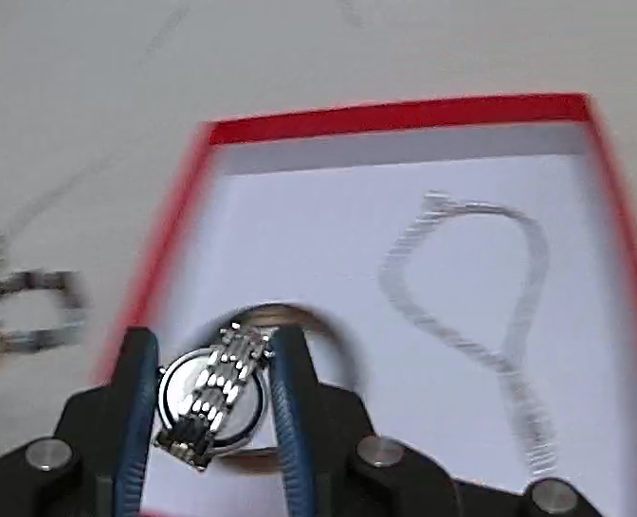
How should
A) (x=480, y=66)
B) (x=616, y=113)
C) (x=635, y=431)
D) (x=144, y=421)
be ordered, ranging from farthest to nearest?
(x=480, y=66), (x=616, y=113), (x=635, y=431), (x=144, y=421)

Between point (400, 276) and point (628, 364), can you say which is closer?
point (628, 364)

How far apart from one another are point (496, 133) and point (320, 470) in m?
0.233

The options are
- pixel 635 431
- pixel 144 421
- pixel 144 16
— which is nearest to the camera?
pixel 144 421

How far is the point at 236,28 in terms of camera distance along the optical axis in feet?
1.456

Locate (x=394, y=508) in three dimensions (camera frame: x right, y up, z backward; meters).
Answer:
(0.011, -0.034, -0.075)

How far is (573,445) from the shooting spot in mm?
194

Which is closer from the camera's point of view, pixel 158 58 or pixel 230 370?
pixel 230 370

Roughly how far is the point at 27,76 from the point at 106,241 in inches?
10.86

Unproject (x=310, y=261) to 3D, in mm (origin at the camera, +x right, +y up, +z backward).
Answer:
(-4, -2, -273)

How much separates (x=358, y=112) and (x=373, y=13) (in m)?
0.179

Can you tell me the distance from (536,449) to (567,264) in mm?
85

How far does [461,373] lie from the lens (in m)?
0.224

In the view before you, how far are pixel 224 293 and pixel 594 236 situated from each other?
175 mm

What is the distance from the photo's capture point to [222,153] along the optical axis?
1.020ft

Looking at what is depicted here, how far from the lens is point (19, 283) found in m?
0.301

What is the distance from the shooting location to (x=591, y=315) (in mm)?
225

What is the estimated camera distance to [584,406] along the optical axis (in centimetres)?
20.2

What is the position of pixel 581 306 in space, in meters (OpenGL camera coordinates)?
(0.112, -0.022, -0.229)

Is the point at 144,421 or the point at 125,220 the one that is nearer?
the point at 144,421

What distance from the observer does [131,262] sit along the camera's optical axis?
0.298 meters

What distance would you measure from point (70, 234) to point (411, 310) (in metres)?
0.201

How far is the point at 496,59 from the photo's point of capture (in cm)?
35.4
